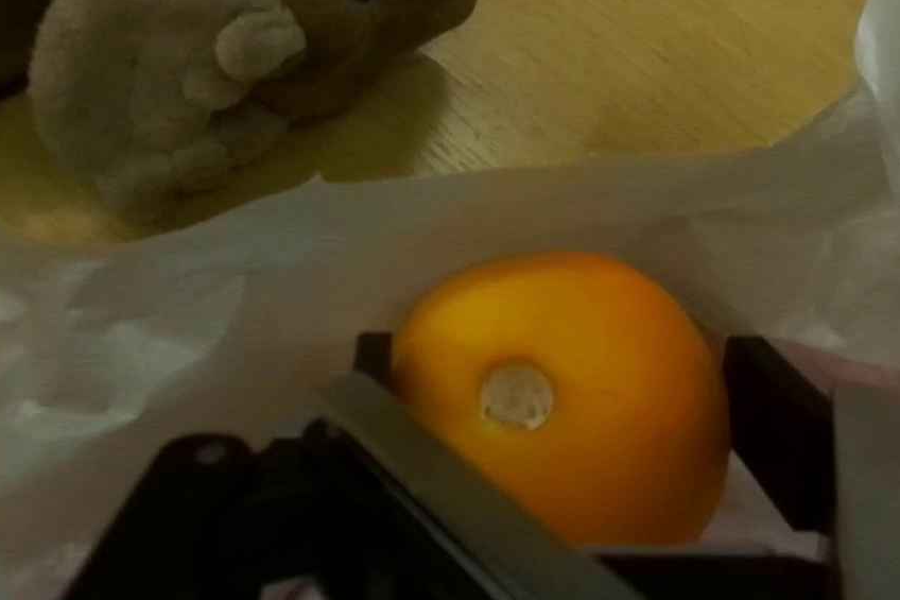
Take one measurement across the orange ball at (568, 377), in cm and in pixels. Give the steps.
Real span ~ 6.9 cm
Opposite edges: (449, 280), (718, 500)
Span in pixels = sqrt((718 - 449)**2 + (500 - 280)**2) = 348 px
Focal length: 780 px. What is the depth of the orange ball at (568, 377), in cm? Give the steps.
Depth = focal length * real span / span in pixels = 780 * 6.9 / 348 = 15.5 cm
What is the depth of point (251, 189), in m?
0.224
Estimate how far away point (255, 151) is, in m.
0.208
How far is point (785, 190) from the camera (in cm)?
17.4
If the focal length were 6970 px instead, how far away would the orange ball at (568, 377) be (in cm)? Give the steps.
Depth = focal length * real span / span in pixels = 6970 * 6.9 / 348 = 138.2 cm
